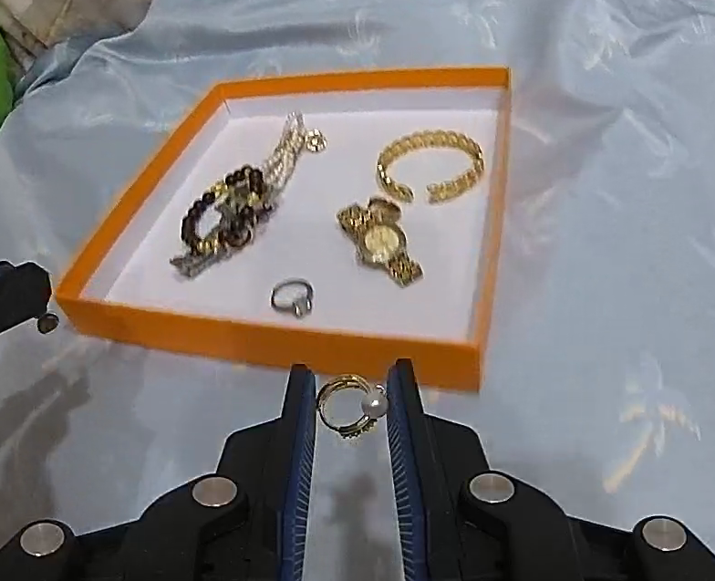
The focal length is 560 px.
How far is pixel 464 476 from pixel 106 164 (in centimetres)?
38.7

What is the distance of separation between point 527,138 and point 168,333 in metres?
0.22

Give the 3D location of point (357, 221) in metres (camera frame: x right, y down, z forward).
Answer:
(0.000, -0.034, 0.278)

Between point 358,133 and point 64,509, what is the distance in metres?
0.27

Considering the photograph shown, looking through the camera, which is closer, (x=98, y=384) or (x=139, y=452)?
(x=139, y=452)

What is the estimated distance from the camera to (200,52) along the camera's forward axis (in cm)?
43.6

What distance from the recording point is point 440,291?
0.25 m

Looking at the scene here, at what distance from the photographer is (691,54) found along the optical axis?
30.0cm

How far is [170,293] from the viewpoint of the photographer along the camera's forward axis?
0.28m

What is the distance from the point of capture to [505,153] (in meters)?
0.27

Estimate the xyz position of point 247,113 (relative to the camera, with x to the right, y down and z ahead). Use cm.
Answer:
(-7.9, -12.7, 38.8)

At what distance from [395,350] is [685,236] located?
0.519ft

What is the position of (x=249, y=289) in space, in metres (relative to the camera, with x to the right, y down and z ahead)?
(-0.053, 0.000, 0.277)

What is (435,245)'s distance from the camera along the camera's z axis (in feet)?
0.89

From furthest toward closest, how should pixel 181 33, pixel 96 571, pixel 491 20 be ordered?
pixel 181 33, pixel 491 20, pixel 96 571

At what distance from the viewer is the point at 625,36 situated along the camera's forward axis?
0.31 m

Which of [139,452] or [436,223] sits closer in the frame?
[139,452]

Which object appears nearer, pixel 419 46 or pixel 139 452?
pixel 139 452

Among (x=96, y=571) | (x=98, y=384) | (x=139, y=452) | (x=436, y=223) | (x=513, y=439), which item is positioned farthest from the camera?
(x=436, y=223)

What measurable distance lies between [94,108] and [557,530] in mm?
499

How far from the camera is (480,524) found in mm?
77

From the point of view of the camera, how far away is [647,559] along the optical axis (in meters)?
0.06

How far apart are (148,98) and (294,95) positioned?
0.486ft
